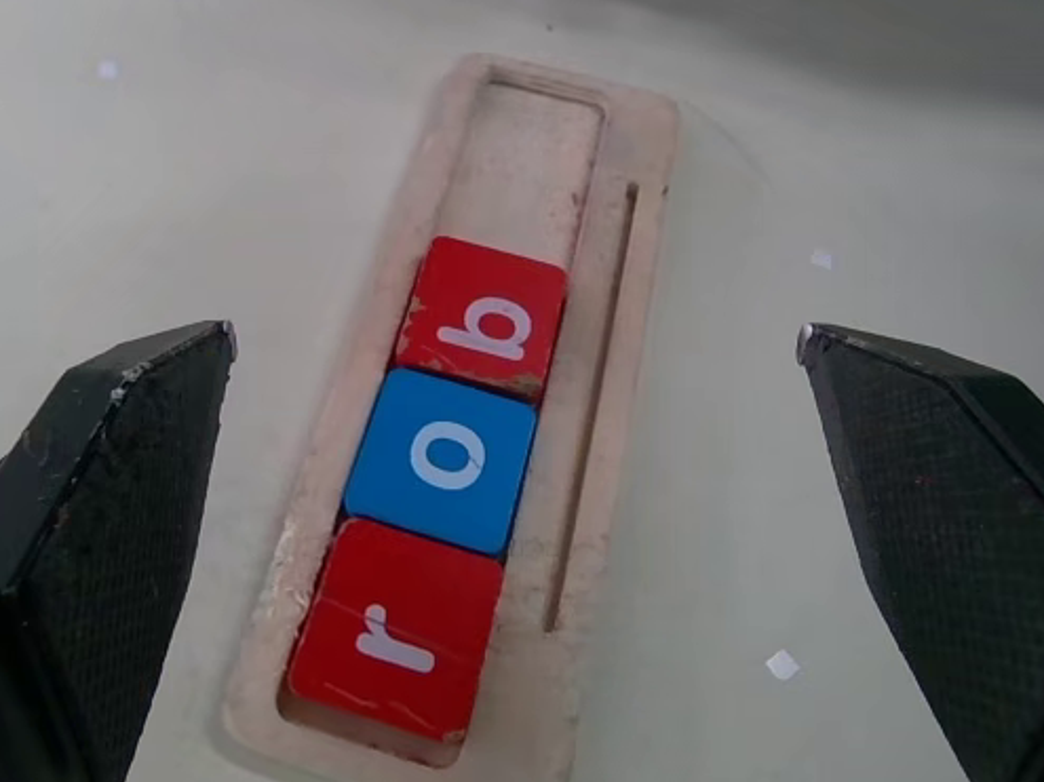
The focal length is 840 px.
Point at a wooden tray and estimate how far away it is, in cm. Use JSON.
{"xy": [543, 163], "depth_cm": 20.6}
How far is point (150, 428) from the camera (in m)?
0.077
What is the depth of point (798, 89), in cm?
22.6
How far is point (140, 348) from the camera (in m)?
0.087
